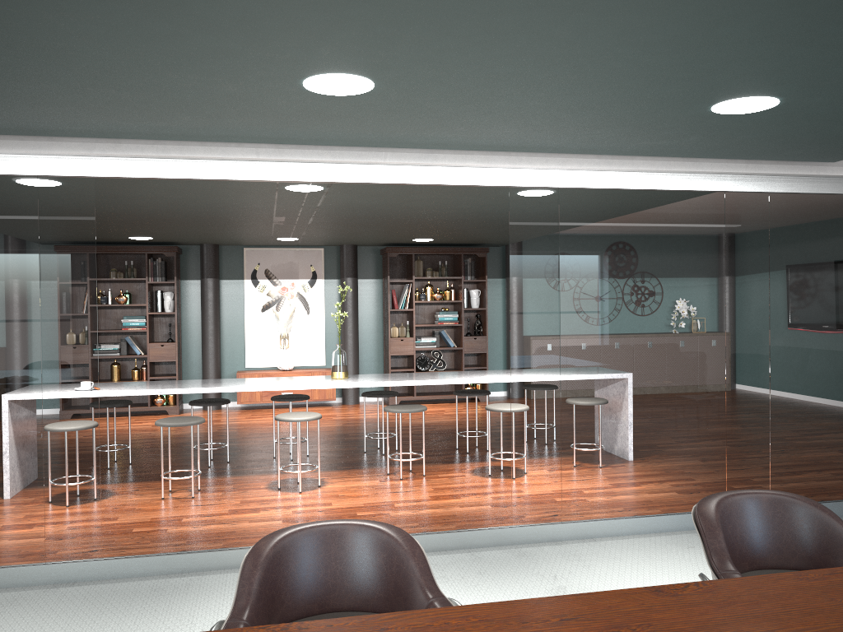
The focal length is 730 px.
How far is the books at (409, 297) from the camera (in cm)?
934.3
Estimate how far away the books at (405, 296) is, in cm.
933.8
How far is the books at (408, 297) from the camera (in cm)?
934.1
